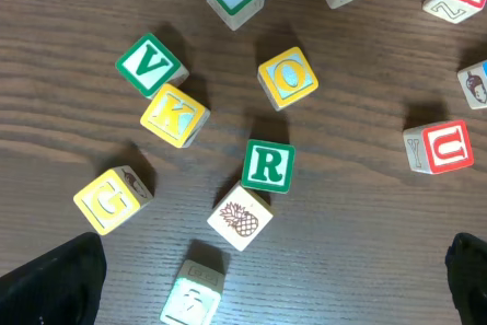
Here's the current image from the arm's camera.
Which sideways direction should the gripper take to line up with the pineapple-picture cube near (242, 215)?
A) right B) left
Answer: B
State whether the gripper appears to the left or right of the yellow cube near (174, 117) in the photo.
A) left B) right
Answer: B
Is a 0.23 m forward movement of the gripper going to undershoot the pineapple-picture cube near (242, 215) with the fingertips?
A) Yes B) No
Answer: B
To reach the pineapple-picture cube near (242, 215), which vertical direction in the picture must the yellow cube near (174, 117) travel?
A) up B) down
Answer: B
